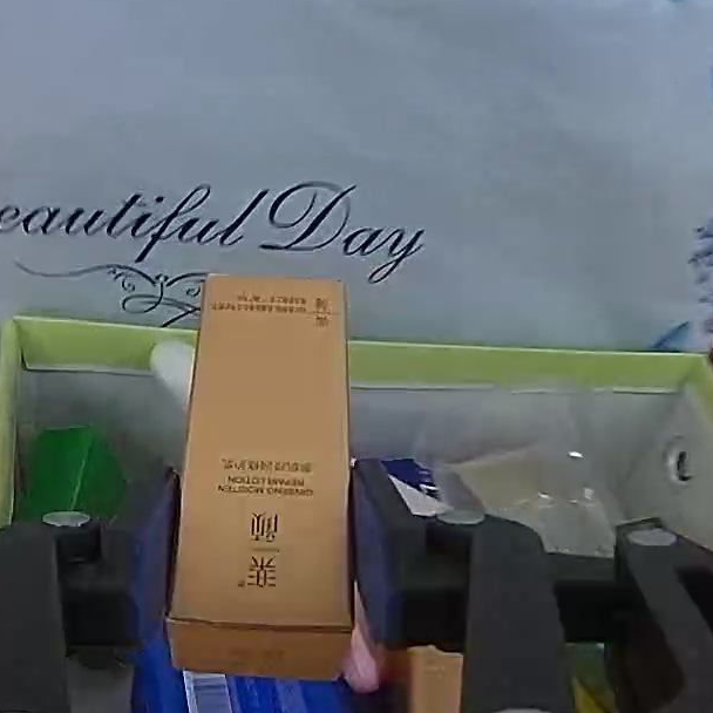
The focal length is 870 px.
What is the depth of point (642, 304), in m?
0.33
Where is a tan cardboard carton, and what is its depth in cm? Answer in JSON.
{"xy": [265, 474], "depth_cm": 13.4}
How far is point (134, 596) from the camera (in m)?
0.10
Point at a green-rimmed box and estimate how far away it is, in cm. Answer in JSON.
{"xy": [511, 362], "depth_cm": 31.8}
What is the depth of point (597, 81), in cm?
27.1
